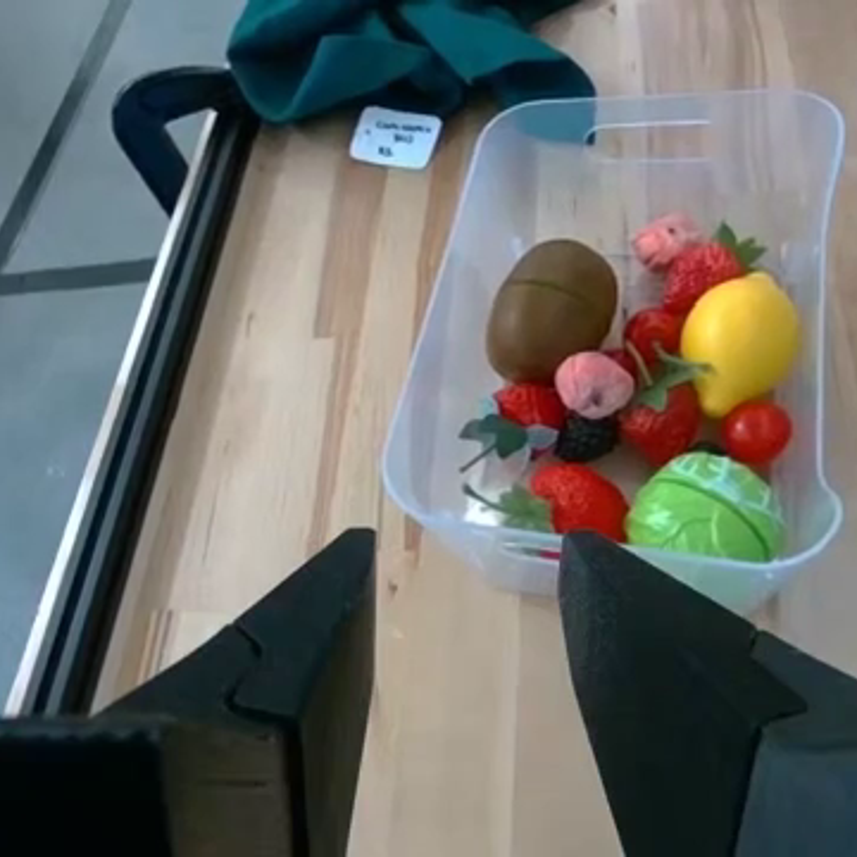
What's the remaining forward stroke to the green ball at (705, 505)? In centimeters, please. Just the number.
12.3

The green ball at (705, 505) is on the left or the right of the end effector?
right

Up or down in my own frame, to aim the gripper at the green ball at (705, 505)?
down

